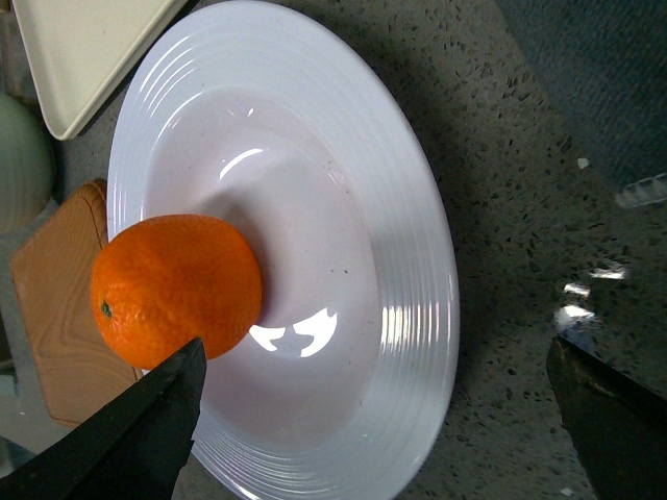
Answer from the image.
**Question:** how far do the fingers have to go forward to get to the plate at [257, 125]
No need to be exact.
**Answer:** 4 in.

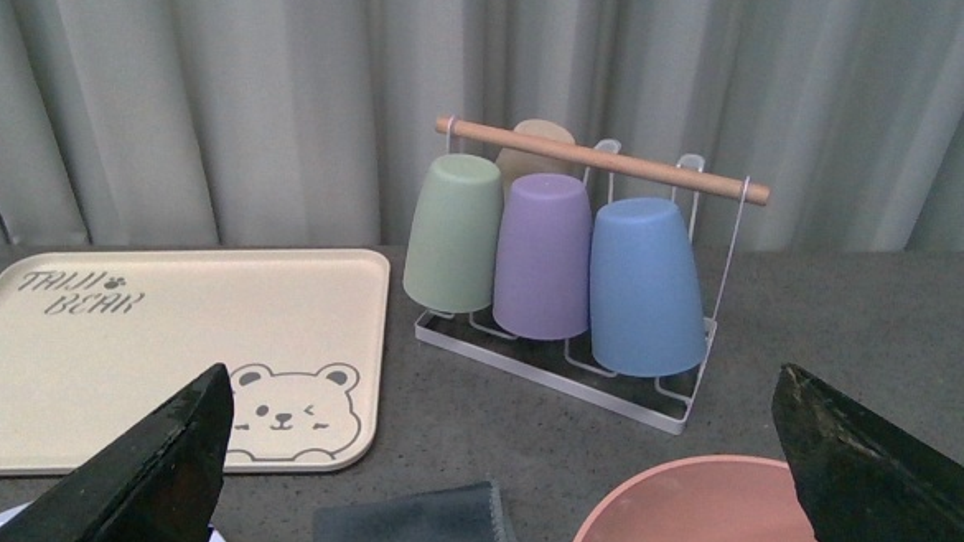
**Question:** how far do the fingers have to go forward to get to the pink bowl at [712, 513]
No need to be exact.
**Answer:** 6 in.

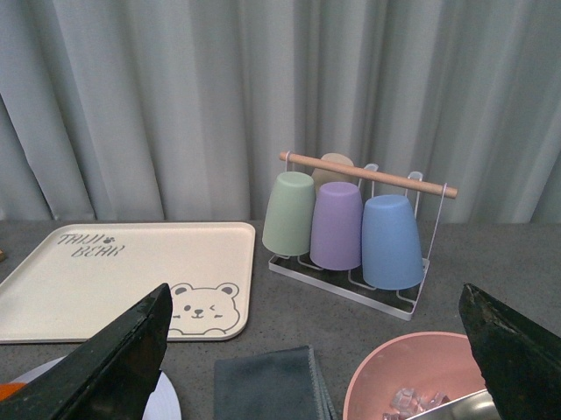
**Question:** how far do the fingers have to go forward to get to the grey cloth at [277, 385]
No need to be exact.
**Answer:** 6 in.

